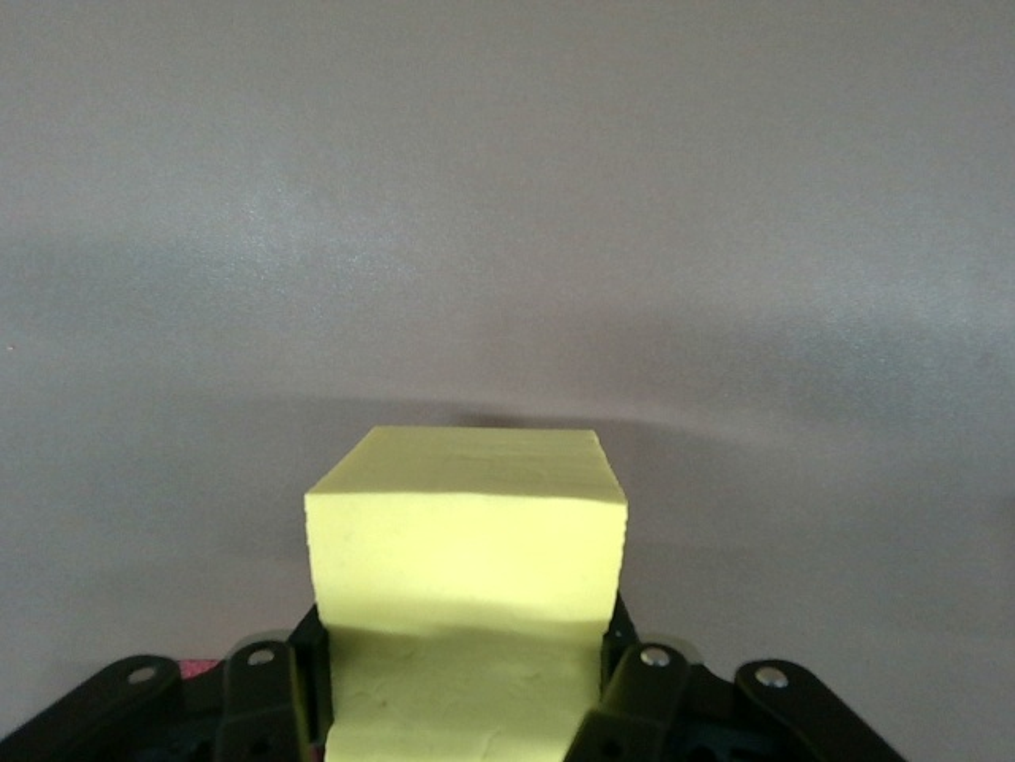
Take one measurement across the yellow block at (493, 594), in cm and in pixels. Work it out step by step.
Physical size ≈ 5.9 cm
Edges: (316, 594), (614, 594)
Apparent size = 614 − 316 = 298 px
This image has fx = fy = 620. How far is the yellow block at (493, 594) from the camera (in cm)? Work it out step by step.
Depth = focal length × physical size / apparent size = 620 × 5.9 / 298 = 12.3 cm
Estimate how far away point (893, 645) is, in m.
0.227
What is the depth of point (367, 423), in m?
0.227
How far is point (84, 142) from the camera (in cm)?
21.9
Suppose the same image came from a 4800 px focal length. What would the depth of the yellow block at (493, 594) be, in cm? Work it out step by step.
Depth = focal length × physical size / apparent size = 4800 × 5.9 / 298 = 95.0 cm
